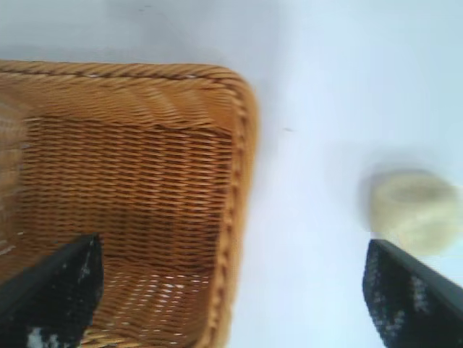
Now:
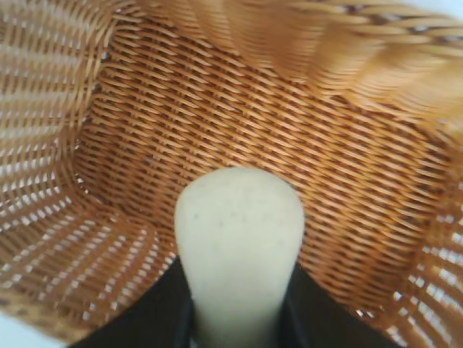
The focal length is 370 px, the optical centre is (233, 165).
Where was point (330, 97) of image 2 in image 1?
[153, 127]
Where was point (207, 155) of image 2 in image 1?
[90, 189]
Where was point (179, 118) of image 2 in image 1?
[70, 170]
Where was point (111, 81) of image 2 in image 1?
[29, 160]
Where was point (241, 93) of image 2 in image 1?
[104, 143]
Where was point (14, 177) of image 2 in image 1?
out of view
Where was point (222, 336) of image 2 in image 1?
out of view
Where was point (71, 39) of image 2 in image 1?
out of view
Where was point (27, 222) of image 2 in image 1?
out of view
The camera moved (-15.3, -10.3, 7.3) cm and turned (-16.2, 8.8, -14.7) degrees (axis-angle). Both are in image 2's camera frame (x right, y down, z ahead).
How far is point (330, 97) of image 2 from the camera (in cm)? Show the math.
Match in image 1: (153, 127)
Lens distortion: small
Without the rotation = (153, 127) rotated by (16.2, -8.8, 14.7) degrees = (110, -19)
Parallax in x = 110 - 330 = -220 px
Pixels from centre = 110 - 233 = -123 px
Depth = (focal length × move right - pixels from centre × move ahead) / parallax = (370 × (-15.3) - (-123) × 7.3) / (-220) = (-5661 - (-897.9)) / (-220) = -4763.1 / (-220) = 21.7 cm
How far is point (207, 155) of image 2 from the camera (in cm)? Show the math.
Match in image 1: (90, 189)
Lens distortion: small
Without the rotation = (90, 189) rotated by (16.2, -8.8, 14.7) degrees = (26, 32)
Parallax in x = 26 - 207 = -181 px
Pixels from centre = 26 - 233 = -207 px
Depth = (focal length × move right - pixels from centre × move ahead) / parallax = (370 × (-15.3) - (-207) × 7.3) / (-181) = (-5661 - (-1511.1)) / (-181) = -4149.9 / (-181) = 22.9 cm
